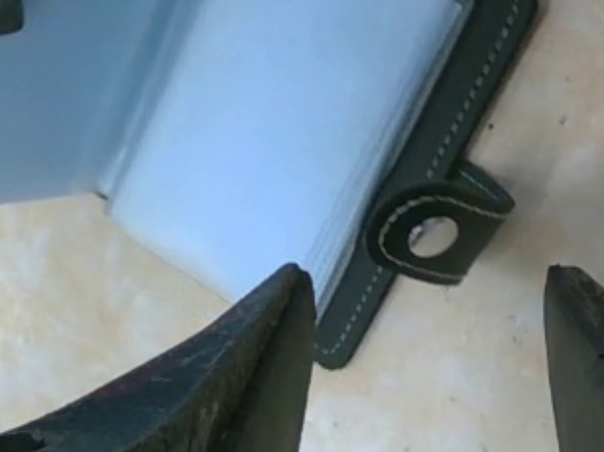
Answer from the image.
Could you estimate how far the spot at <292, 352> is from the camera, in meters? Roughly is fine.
0.13 meters.
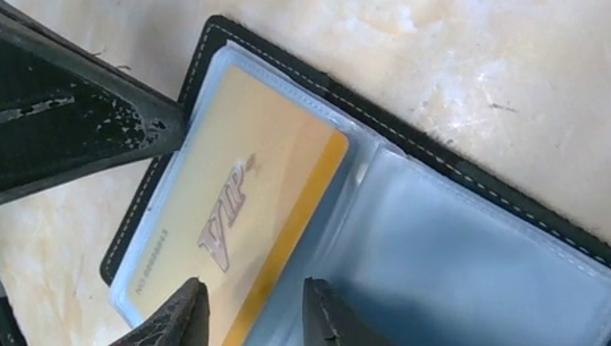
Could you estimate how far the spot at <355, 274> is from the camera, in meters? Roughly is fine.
0.14 meters.
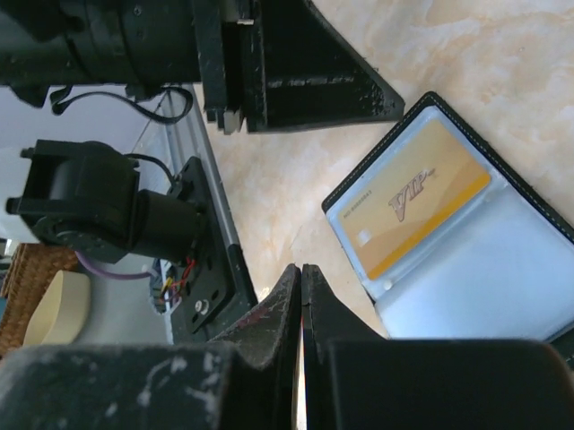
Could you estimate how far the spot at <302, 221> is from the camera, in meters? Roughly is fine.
0.29 meters.
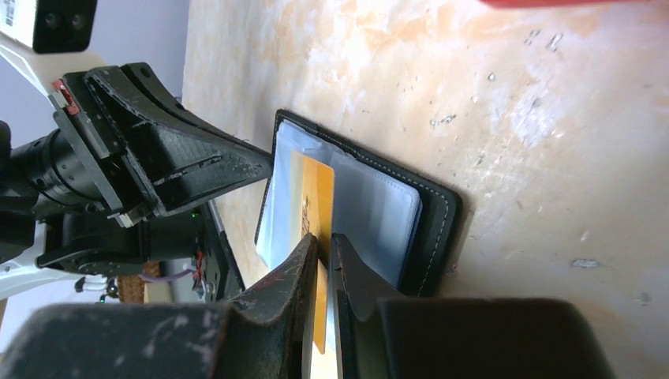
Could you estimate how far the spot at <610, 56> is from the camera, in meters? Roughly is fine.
0.08 meters.
